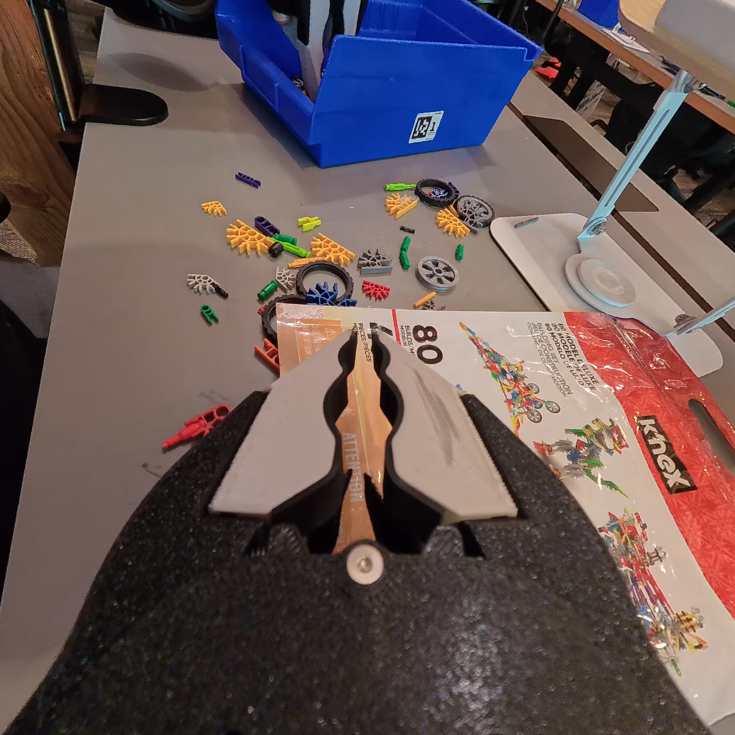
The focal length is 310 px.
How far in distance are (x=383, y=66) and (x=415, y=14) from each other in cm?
29.3

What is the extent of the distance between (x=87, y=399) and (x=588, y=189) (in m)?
0.618

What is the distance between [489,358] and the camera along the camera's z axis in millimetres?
236

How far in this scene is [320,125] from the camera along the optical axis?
0.280 m

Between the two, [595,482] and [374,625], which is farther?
[595,482]

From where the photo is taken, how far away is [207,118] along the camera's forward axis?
32.4cm

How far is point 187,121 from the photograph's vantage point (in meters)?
0.314

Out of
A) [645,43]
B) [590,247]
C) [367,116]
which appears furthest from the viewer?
[590,247]

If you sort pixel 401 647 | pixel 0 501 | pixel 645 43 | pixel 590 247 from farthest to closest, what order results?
1. pixel 590 247
2. pixel 645 43
3. pixel 0 501
4. pixel 401 647

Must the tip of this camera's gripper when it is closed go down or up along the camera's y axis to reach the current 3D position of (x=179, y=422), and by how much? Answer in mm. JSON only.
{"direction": "down", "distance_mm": 46}

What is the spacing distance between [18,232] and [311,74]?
2.317 feet

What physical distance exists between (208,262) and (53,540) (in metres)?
0.184

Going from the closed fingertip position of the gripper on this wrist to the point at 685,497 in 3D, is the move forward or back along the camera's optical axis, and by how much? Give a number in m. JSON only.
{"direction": "forward", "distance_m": 0.056}

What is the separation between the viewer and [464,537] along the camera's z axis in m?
0.061

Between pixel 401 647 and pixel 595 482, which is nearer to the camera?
pixel 401 647

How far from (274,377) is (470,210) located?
0.891ft

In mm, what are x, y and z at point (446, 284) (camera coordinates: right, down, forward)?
(69, -72, 267)

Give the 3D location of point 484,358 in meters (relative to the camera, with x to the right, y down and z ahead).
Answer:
(0.089, -0.007, 0.235)

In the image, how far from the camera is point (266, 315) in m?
0.209

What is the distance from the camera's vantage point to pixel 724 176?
1359 millimetres

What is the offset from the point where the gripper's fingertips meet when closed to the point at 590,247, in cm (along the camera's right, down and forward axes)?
(24.8, -11.9, 19.1)

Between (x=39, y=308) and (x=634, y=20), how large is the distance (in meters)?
0.547

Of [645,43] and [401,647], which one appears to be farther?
[645,43]

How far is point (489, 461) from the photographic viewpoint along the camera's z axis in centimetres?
7.5

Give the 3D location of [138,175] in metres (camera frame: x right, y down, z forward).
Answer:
(-0.194, -0.163, 0.261)

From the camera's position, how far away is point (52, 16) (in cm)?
29.4

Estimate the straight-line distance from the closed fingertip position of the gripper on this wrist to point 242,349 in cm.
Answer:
9.6
